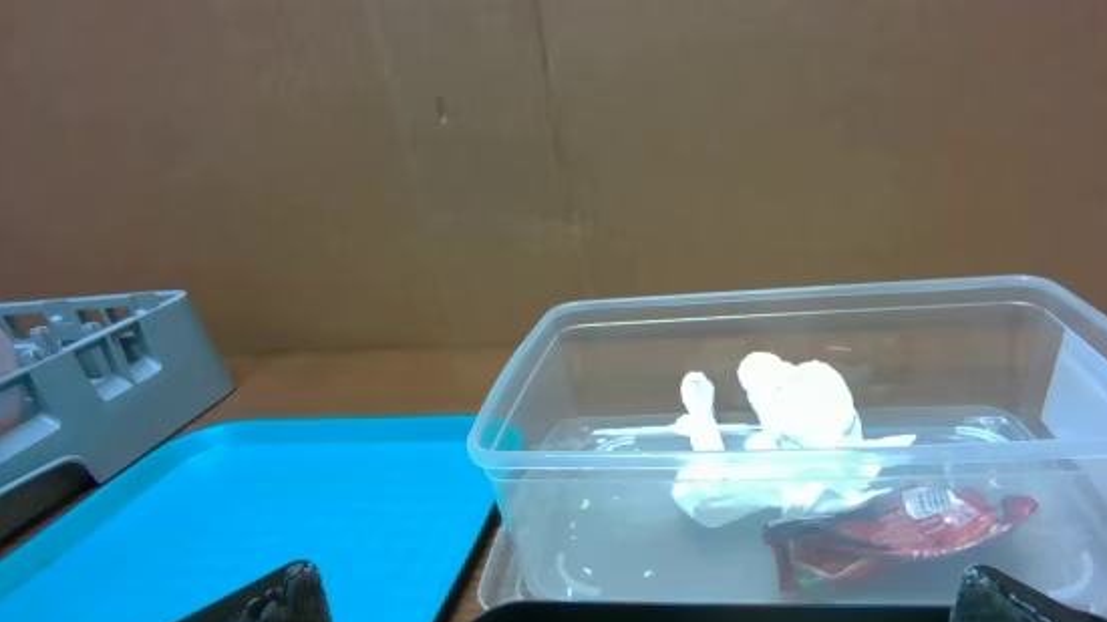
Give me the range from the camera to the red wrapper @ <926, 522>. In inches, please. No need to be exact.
11 in
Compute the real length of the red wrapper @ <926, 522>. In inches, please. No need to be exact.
4 in
